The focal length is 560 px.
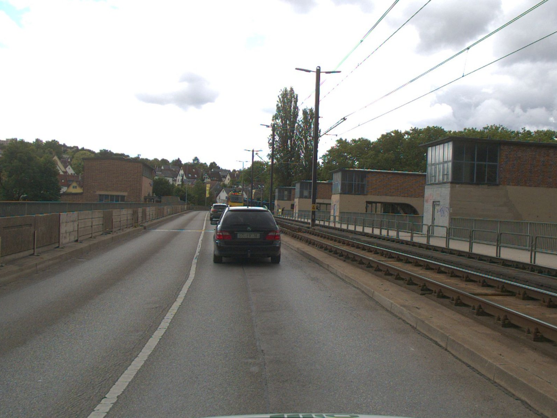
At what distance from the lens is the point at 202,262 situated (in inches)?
588

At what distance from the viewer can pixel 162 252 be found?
57.4 ft

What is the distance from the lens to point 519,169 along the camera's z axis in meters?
32.1

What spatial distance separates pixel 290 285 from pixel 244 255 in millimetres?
2958

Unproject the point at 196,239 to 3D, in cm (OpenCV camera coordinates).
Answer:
(-345, 121, 2380)

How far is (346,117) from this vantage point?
3514 cm

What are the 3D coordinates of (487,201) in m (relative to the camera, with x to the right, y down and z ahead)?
(11.87, -0.43, 31.85)

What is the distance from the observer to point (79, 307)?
27.3ft

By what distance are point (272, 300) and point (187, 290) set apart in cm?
182

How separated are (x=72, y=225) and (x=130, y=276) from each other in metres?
5.78

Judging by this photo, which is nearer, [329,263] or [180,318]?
[180,318]

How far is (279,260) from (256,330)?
759 cm

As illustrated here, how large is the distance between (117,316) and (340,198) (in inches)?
2035

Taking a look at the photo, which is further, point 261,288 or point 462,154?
point 462,154

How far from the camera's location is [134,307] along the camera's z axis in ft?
28.0

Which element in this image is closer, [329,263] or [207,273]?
[207,273]

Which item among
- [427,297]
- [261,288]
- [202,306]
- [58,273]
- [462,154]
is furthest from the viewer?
[462,154]

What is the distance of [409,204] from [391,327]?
5552cm

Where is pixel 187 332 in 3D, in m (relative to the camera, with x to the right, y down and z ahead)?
(-1.12, 1.45, 6.91)

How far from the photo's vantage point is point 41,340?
639cm

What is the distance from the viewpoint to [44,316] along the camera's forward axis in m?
7.84

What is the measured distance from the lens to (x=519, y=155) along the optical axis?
32.1m

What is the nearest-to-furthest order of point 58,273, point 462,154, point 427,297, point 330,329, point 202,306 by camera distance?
point 330,329, point 202,306, point 427,297, point 58,273, point 462,154
